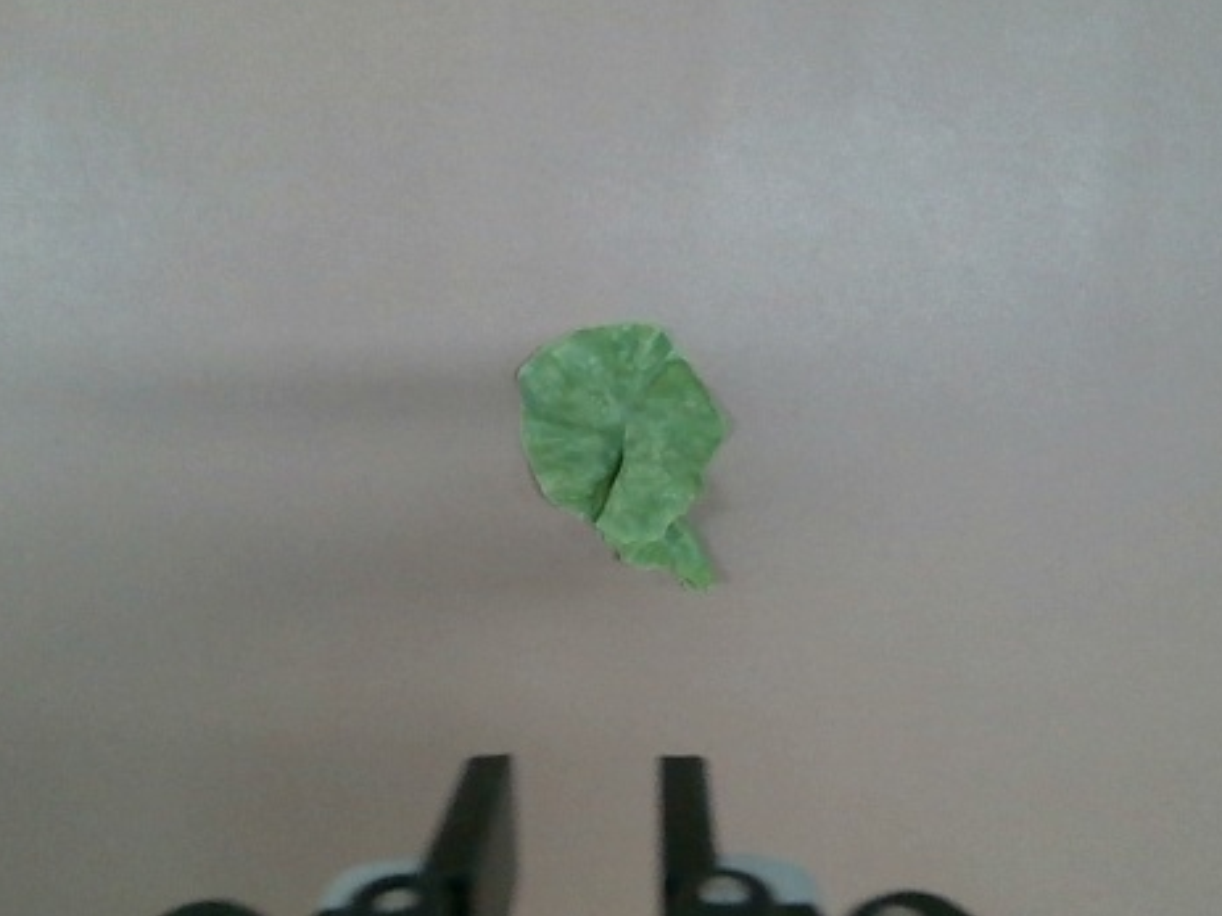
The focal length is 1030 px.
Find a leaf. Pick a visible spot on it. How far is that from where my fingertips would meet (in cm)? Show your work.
Where the fingertips would meet: at (586, 806), depth ≈ 16.4 cm
Leaf: at (626, 428), depth ≈ 53.2 cm
Ahead = object depth − fingertip depth = 53.2 − 16.4 = 36.8 cm
Right of the fingertips ≈ -0.3 cm
Down from the fingertips ≈ -6.3 cm
Total distance = √(ahead² + right² + down²) = √(36.8² + (-0.3)² + (-6.3)²) = 37.3 cm
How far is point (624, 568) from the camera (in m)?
0.544
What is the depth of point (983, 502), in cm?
52.9
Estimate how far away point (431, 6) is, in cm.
50.8
